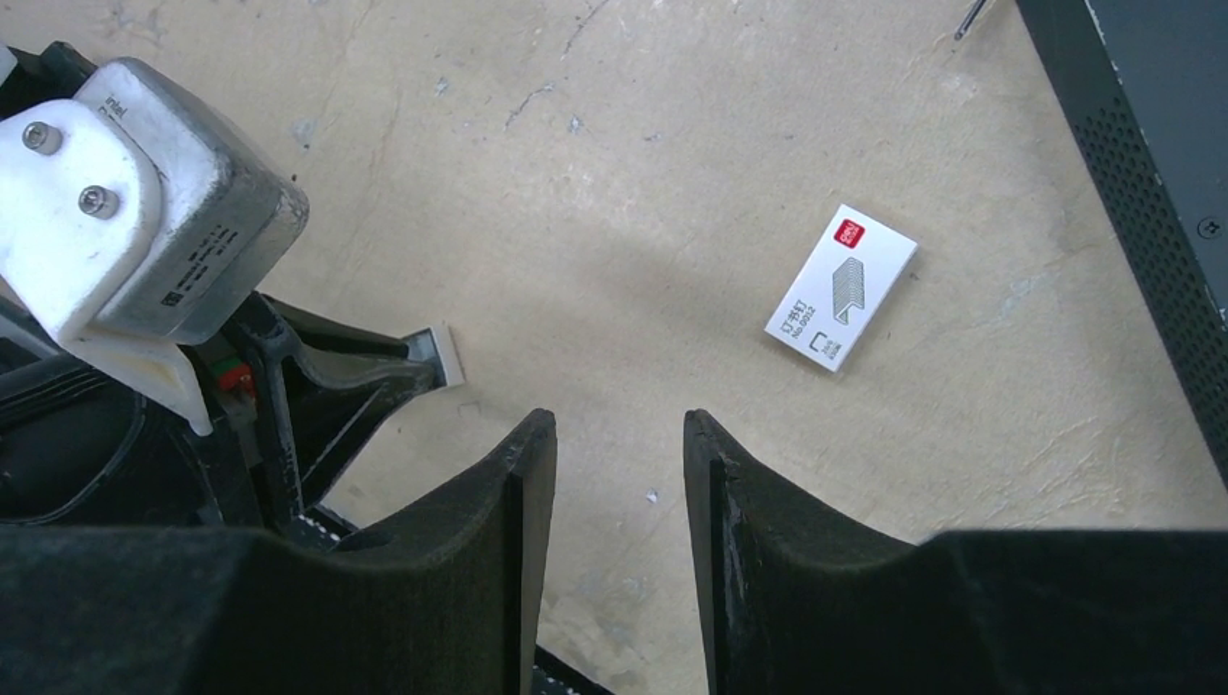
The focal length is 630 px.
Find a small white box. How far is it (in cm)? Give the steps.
Location: (863, 252)
Edges: (800, 353), (879, 225)
Apparent size = √((879 − 800)² + (353 − 225)²) = 150 px
Actual size ≈ 5.3 cm
Depth = focal length × actual size ÷ apparent size = 630 × 5.3 ÷ 150 = 22.3 cm
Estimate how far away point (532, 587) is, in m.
0.110
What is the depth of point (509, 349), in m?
0.293
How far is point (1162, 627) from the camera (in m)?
0.031
